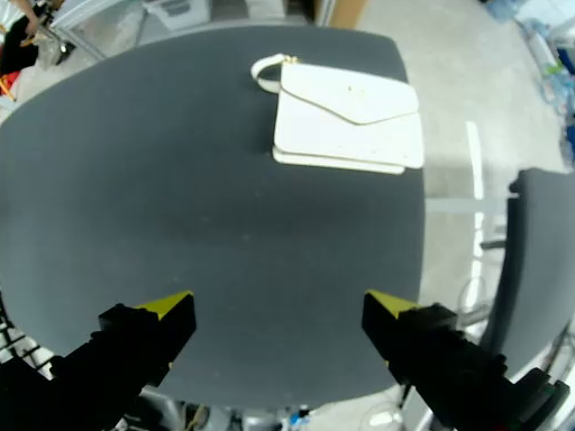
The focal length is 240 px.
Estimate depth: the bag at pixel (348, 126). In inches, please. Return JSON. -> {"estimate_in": 10}
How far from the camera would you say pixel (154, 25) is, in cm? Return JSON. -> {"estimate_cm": 90}
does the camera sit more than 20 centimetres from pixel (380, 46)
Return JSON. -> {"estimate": true}
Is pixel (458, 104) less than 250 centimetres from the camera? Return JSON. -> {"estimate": true}
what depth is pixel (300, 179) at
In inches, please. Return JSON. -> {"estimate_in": 13}
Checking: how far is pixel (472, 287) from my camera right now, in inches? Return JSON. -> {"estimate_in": 42}
